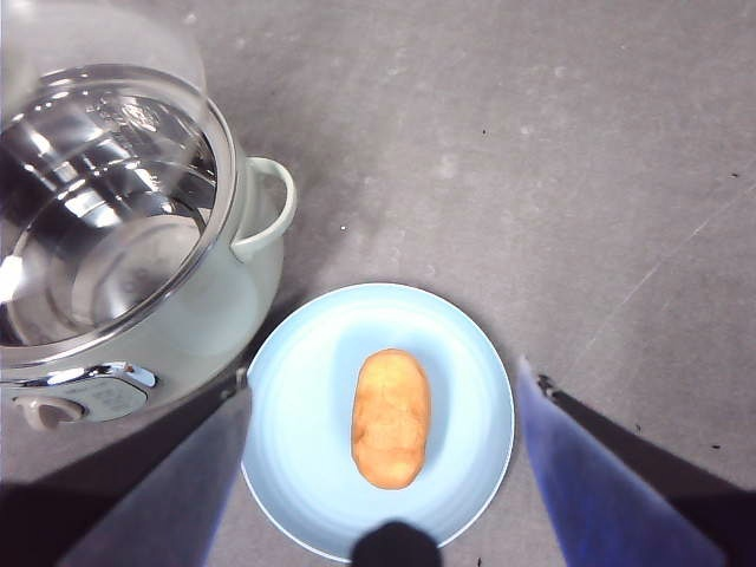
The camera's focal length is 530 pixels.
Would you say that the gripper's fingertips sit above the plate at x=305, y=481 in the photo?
Yes.
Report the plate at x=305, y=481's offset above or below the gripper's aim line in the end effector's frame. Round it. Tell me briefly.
Moving 20 centimetres down aligns it.
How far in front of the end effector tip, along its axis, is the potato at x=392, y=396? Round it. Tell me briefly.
18 centimetres forward.
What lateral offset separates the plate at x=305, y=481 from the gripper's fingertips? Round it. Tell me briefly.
Should be 6 centimetres left.
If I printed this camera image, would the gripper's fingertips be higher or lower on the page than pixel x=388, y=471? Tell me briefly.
In the camera image, the gripper's fingertips appear higher than pixel x=388, y=471.
